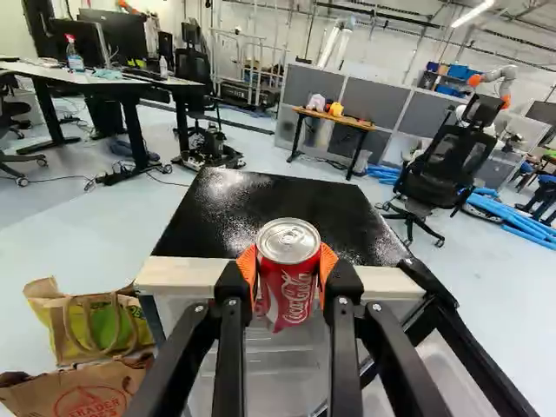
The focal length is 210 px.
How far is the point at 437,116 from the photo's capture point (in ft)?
8.794

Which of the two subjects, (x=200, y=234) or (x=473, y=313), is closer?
(x=200, y=234)

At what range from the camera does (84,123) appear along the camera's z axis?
280.4 centimetres

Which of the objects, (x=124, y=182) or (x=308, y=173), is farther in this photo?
(x=308, y=173)

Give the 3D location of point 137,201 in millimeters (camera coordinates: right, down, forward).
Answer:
(-1183, -124, 1647)

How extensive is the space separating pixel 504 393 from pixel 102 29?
2.785 m

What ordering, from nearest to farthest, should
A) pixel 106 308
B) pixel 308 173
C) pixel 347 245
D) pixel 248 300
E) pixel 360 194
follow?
pixel 248 300, pixel 347 245, pixel 360 194, pixel 106 308, pixel 308 173

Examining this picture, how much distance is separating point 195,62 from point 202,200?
256.2 centimetres

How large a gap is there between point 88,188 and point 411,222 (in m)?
2.830

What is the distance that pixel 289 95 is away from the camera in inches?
118.99

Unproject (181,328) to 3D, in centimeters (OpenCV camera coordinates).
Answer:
(-5.6, 5.9, 11.0)

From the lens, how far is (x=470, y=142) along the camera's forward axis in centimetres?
138.5

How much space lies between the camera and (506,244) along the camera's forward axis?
2180mm

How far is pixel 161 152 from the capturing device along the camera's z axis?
2.500 m

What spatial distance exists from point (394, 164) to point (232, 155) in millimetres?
2374

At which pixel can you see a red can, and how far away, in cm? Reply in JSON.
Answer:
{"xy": [287, 281], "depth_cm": 17.5}

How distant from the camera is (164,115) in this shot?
380.6cm

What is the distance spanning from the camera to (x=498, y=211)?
2.525m
